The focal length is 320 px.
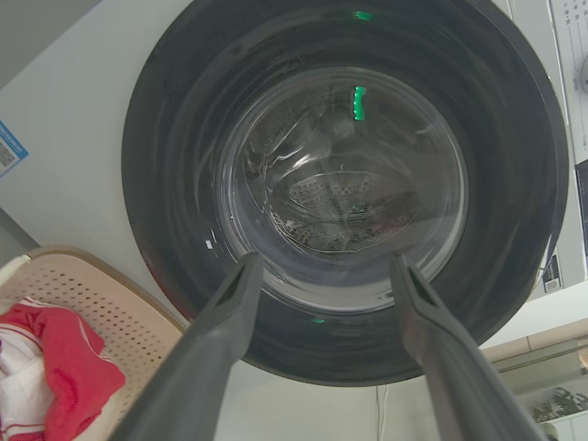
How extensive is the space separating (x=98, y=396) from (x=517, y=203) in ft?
1.776

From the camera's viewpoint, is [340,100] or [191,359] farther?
[340,100]

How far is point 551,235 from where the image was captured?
11.90 inches

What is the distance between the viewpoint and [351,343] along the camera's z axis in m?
0.402

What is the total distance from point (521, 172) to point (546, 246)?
0.085 m

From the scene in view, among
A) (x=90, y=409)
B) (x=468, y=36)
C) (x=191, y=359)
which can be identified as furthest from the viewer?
(x=90, y=409)

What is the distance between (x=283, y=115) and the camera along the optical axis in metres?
0.381

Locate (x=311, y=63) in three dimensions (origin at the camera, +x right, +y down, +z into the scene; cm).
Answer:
(2.0, -16.4, 33.8)

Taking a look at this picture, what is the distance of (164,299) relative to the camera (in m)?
0.504

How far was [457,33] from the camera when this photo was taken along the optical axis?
0.888 ft

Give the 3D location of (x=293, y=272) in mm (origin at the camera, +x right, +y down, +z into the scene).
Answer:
(0, 76, 462)

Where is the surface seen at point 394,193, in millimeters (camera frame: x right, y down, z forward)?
(132, -34, 404)

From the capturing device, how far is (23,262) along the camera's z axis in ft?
1.159

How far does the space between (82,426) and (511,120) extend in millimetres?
572

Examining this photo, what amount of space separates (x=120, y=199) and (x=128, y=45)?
0.185m

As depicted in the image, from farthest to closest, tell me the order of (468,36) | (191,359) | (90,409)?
1. (90,409)
2. (468,36)
3. (191,359)

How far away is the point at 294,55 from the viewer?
13.10 inches

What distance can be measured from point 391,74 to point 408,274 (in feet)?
0.992

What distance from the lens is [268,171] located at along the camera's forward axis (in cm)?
42.1

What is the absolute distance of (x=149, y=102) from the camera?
34.7cm

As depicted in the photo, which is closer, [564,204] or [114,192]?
[564,204]

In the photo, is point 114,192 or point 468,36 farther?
point 114,192

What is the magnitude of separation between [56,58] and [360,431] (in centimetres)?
147.0
